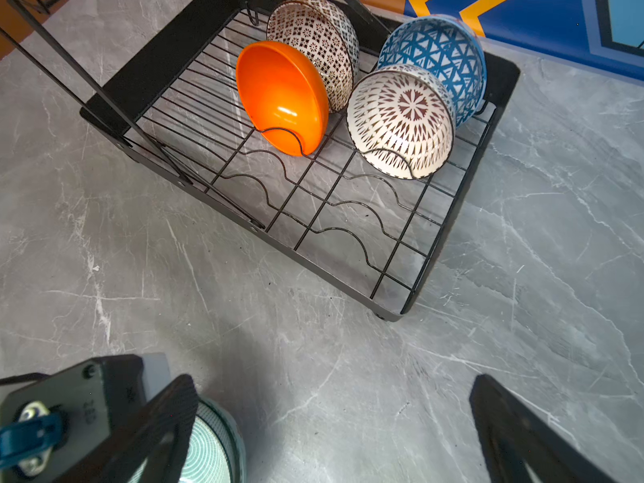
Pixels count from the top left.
How much is the distance from point (120, 465) to point (536, 296)? Report lengths in cm.
Roughly 33.1 centimeters.
Where along the depth axis is point (40, 369), counting from the camera? Report lengths in cm.
Roughly 30.4 centimeters.
Is point (536, 296) nearer the camera than point (120, 465), or is it the reverse?
Point (120, 465).
